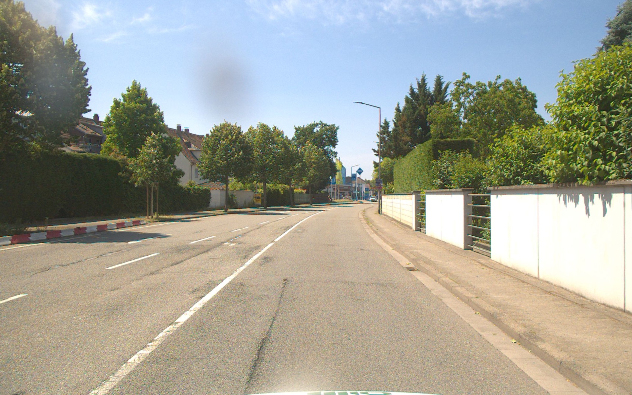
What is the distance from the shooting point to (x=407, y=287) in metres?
8.99

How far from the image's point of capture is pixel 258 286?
29.1 ft

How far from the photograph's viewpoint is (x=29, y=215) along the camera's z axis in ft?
87.6

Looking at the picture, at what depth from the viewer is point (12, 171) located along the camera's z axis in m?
25.7

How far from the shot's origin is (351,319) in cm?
676

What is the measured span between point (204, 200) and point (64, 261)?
3704 centimetres

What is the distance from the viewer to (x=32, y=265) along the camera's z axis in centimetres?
1145

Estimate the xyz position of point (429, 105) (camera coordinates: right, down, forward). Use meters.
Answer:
(12.84, -9.99, 63.03)

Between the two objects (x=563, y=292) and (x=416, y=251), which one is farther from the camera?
(x=416, y=251)

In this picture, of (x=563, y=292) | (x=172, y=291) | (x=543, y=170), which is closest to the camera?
(x=563, y=292)

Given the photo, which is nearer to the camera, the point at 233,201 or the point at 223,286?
the point at 223,286

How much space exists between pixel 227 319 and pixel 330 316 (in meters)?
1.32

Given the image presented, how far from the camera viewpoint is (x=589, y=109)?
7.16 meters

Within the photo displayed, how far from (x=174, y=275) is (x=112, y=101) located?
33.7m

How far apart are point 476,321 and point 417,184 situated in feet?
67.3

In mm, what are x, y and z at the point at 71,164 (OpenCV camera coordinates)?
(-14343, -1613, 30555)

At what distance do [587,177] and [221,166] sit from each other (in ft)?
123

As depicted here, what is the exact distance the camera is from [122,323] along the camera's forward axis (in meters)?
6.38

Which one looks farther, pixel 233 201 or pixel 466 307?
pixel 233 201

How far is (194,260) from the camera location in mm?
12622

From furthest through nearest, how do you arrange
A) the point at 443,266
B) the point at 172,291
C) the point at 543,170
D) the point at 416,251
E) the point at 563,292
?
the point at 416,251
the point at 443,266
the point at 543,170
the point at 172,291
the point at 563,292

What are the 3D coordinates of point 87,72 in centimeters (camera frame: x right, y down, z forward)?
(-933, -464, 2125)

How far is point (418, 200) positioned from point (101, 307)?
54.9ft
